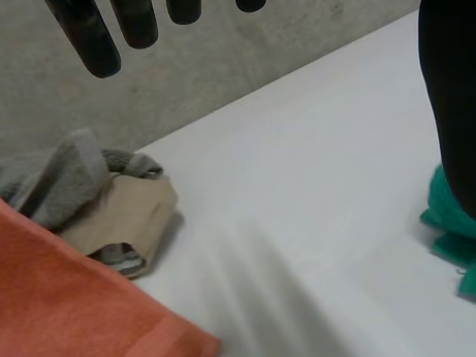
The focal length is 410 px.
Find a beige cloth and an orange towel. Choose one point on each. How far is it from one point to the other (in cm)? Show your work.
Beige cloth: pixel (120, 228), depth ≈ 36.7 cm
Orange towel: pixel (37, 327), depth ≈ 35.0 cm
Gap across the image ≈ 10.7 cm
Depth gap = 36.7 − 35.0 = 1.7 cm
Distance = √(gap across the image² + depth gap²) = √(10.7² + 1.7²) = 10.8 cm
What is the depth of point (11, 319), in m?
0.361
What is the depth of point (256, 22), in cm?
75.8
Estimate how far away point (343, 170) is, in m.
0.400
